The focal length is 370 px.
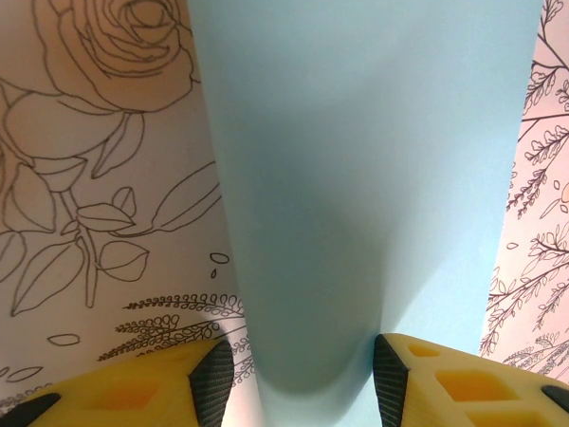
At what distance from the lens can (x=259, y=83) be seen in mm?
68

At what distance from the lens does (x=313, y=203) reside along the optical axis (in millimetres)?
81

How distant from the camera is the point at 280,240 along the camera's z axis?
0.271ft

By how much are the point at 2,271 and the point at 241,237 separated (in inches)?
1.71

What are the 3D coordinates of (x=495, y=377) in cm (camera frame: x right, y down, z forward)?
(3.9, 3.0, 6.6)

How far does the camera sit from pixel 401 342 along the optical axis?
0.081 metres

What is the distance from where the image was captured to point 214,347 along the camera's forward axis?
85 mm

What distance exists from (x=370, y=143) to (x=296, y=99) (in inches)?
0.81

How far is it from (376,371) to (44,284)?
0.250 ft

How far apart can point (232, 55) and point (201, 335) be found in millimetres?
62

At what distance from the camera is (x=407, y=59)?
7.7cm

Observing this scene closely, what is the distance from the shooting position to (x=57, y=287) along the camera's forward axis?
7.0cm

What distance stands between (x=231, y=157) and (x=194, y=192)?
0.033 ft

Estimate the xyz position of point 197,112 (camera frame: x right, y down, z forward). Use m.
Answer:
(-0.016, -0.018, 0.068)

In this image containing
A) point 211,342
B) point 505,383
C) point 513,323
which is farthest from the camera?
point 513,323

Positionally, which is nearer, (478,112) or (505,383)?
(505,383)

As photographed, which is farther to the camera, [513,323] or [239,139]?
[513,323]

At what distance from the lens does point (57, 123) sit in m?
0.060

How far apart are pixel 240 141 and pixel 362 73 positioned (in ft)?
0.093

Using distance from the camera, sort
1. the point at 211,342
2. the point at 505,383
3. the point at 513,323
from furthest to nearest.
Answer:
the point at 513,323 > the point at 211,342 > the point at 505,383

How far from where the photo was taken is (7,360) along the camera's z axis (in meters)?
0.072

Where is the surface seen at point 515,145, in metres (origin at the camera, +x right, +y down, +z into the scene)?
(0.066, -0.019, 0.103)
